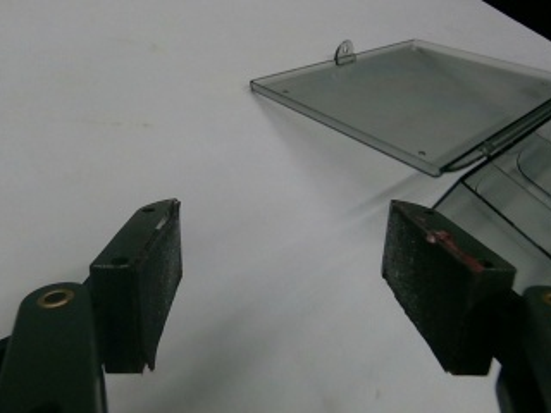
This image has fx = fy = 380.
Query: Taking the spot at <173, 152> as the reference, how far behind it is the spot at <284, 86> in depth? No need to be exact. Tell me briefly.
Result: The spot at <284, 86> is farther by 6 cm.
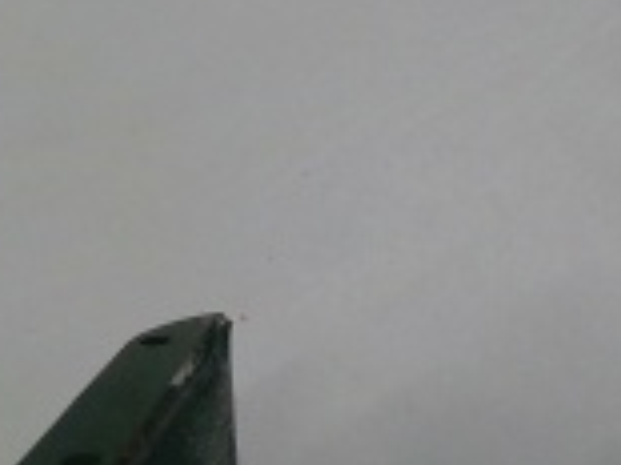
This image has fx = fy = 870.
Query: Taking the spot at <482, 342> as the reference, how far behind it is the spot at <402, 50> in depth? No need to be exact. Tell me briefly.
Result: The spot at <402, 50> is farther by 6 cm.
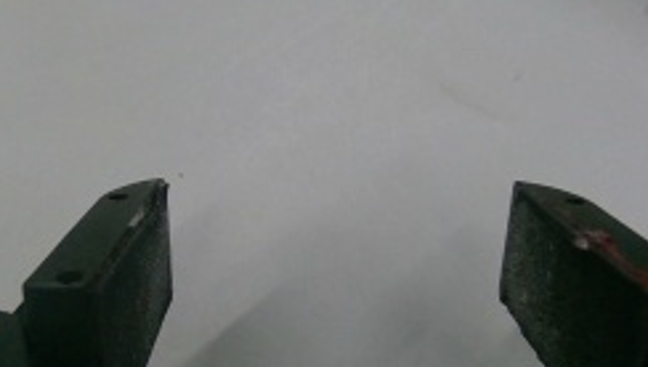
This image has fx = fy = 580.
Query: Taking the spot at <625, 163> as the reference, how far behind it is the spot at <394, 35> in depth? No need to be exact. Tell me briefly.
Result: The spot at <394, 35> is farther by 3 cm.
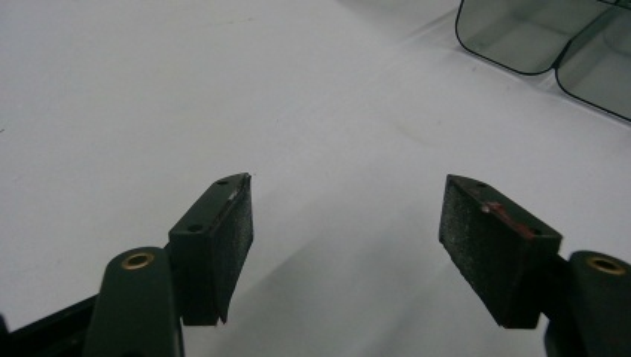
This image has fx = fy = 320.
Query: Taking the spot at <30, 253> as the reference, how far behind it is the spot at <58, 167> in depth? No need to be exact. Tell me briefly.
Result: The spot at <58, 167> is farther by 3 cm.
